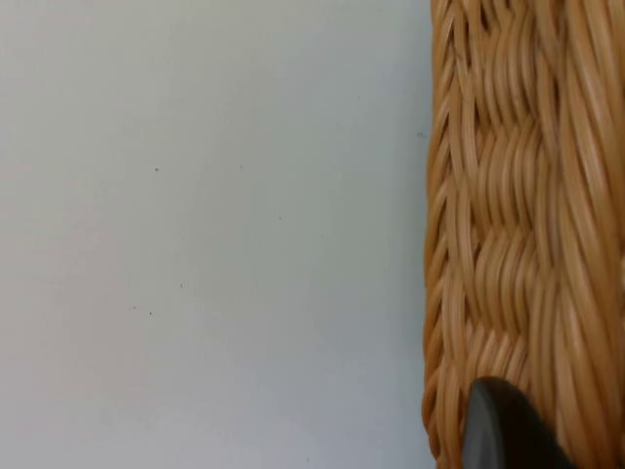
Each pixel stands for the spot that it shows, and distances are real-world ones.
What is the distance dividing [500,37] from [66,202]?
17.6 centimetres

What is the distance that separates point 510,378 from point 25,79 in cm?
21.1

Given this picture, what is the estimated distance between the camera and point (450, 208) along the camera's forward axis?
0.144 meters

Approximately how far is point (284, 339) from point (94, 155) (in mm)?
117

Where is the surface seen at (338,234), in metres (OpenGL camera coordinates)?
(0.011, 0.006, -0.305)

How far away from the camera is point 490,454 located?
100 mm

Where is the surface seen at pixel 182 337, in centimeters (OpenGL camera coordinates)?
(-5.7, -4.0, -25.7)

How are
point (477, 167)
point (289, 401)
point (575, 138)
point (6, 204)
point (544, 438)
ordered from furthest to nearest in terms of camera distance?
point (289, 401) > point (6, 204) > point (477, 167) > point (575, 138) > point (544, 438)

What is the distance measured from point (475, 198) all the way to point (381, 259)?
181mm

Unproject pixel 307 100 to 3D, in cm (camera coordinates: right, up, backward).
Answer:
(-0.4, 7.4, -30.4)

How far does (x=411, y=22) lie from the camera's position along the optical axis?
13.67 inches

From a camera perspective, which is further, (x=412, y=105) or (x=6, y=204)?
(x=412, y=105)

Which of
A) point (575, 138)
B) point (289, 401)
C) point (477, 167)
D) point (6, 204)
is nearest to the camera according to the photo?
point (575, 138)

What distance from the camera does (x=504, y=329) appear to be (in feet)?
0.427

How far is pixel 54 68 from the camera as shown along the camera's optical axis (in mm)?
242

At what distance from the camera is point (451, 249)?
0.142 m

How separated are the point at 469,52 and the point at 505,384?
82 millimetres

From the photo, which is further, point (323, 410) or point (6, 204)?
point (323, 410)

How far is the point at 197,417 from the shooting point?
0.844 feet

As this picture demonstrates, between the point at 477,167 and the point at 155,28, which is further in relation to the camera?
the point at 155,28

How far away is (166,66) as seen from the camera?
0.877 feet

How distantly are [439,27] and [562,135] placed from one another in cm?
5.5

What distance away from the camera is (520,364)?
0.409ft
